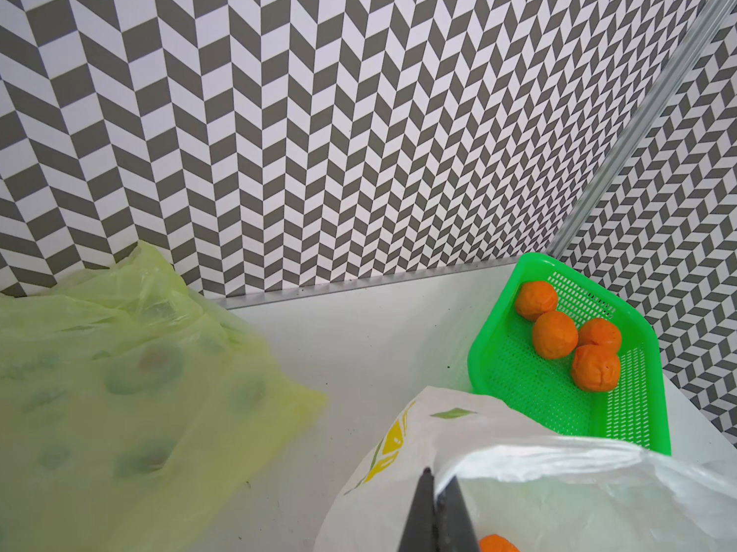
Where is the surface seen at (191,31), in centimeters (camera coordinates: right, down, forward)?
(-13.9, -18.5, 30.9)

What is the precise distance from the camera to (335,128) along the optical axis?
1.310 ft

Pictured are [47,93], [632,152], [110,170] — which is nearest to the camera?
[47,93]

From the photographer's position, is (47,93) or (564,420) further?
(564,420)

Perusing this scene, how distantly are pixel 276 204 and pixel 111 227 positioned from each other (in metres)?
0.159

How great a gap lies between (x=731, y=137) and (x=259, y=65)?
731 millimetres

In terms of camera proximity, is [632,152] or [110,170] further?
[632,152]

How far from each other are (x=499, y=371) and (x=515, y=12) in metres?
0.444

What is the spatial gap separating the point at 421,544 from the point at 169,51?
374 mm

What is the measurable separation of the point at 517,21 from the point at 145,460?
58.9cm

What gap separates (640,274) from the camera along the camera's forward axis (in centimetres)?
63.6

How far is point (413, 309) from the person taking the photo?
55.7 centimetres

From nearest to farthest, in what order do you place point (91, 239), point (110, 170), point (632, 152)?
point (110, 170) < point (91, 239) < point (632, 152)

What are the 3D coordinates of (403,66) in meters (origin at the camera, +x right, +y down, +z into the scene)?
(0.044, -0.218, 0.381)

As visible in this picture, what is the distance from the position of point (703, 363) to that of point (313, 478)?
0.742 m

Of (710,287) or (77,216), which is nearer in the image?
(77,216)

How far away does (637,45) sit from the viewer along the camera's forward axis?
0.481 meters

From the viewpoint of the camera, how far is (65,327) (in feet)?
1.240

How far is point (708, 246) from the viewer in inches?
20.75

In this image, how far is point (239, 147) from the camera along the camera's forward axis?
0.378m

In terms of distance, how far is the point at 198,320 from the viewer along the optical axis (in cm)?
40.8

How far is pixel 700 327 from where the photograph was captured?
1.802 ft

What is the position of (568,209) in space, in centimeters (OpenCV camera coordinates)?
(45.9, -14.3, 70.5)
